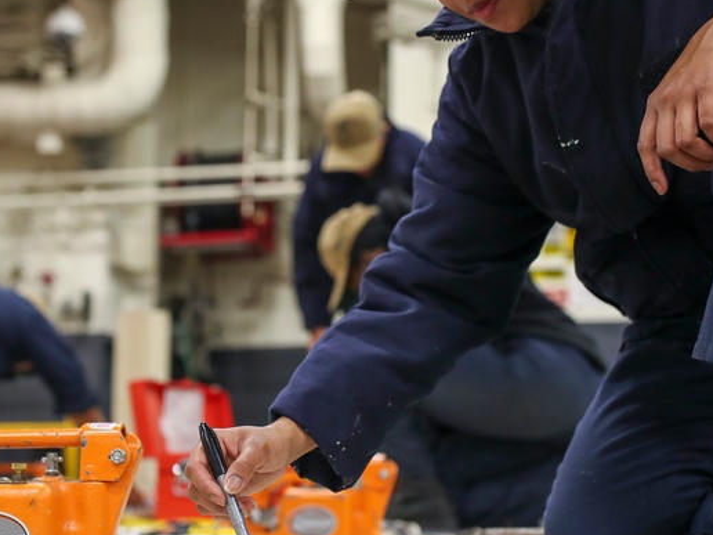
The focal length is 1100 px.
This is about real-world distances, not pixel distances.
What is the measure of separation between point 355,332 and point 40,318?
2.01 metres

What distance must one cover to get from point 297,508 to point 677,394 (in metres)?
0.87

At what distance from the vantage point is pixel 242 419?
239 inches

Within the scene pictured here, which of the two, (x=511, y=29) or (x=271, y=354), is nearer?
(x=511, y=29)

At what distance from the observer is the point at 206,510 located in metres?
1.14

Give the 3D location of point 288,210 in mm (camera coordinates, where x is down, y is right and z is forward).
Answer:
(-315, -382, 6095)

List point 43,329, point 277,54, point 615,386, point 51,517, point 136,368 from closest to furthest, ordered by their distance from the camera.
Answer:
point 51,517 < point 615,386 < point 43,329 < point 136,368 < point 277,54

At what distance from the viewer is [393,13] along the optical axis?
214 inches

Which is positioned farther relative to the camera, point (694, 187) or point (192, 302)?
point (192, 302)

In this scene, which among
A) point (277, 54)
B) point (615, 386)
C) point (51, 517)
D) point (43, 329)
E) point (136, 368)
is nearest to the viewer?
point (51, 517)

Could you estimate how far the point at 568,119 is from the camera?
121cm

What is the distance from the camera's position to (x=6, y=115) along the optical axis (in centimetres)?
545

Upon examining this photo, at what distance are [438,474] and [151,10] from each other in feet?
11.1

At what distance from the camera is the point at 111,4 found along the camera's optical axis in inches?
223

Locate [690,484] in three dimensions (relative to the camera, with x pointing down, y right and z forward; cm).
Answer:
(26, 40, 134)

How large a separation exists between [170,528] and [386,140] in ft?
4.31

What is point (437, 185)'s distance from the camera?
4.57 feet

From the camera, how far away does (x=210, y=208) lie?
5875 mm

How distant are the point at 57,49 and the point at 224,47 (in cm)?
125

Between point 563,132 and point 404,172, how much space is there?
1.99 m

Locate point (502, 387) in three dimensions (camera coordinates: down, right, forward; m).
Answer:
(0.24, 0.29, 2.26)

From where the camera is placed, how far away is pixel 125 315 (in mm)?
5370

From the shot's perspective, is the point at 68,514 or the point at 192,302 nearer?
the point at 68,514
